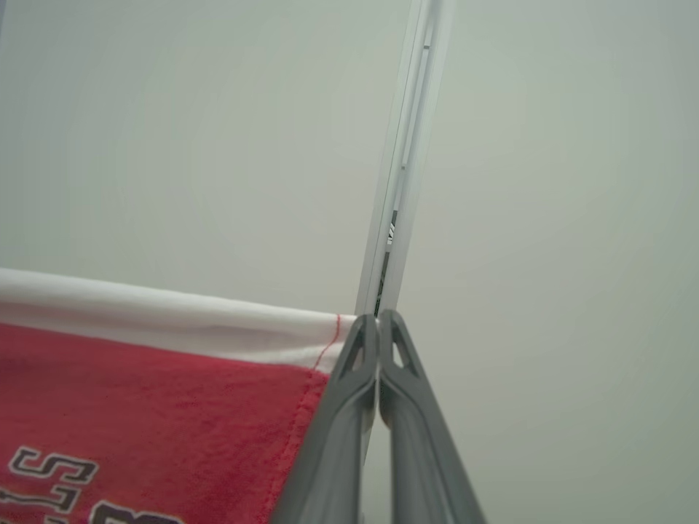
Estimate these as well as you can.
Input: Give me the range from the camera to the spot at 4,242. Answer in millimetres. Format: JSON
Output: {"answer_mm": 839}
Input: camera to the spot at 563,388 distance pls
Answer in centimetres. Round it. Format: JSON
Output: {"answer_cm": 58}
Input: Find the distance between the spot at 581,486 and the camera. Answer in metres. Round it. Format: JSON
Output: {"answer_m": 0.56}
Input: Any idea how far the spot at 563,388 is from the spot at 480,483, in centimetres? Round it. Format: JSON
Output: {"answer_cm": 23}
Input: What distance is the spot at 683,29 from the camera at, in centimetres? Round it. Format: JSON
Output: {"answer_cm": 56}
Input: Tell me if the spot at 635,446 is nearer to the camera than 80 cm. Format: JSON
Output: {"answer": true}
